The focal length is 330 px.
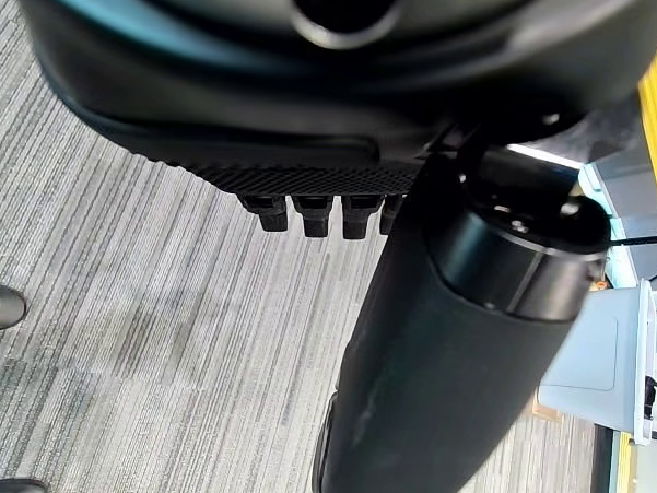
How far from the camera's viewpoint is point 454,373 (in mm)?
58

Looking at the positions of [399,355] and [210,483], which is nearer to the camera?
[399,355]

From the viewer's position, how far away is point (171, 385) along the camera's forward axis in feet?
1.95

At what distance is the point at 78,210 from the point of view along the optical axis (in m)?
0.56

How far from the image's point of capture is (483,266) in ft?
0.17

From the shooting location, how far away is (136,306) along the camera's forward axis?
1.902ft

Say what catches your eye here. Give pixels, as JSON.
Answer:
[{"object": "box", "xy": [601, 360]}]

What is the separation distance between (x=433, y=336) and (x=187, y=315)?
633 millimetres

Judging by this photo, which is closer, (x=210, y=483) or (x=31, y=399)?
(x=31, y=399)

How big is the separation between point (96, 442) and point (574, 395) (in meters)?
1.39

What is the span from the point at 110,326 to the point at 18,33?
48.7 centimetres

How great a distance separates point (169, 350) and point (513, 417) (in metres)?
0.64

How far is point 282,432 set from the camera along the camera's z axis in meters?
0.71

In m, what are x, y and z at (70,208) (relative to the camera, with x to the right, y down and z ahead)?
(-0.415, -0.061, 0.554)

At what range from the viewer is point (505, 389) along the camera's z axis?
0.06 meters

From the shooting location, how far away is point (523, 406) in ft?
0.20

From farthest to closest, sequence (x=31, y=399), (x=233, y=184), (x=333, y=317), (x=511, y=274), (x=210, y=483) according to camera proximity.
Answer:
(x=333, y=317) > (x=210, y=483) > (x=31, y=399) > (x=233, y=184) > (x=511, y=274)

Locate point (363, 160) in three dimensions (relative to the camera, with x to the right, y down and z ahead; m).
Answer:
(0.007, -0.016, 0.062)
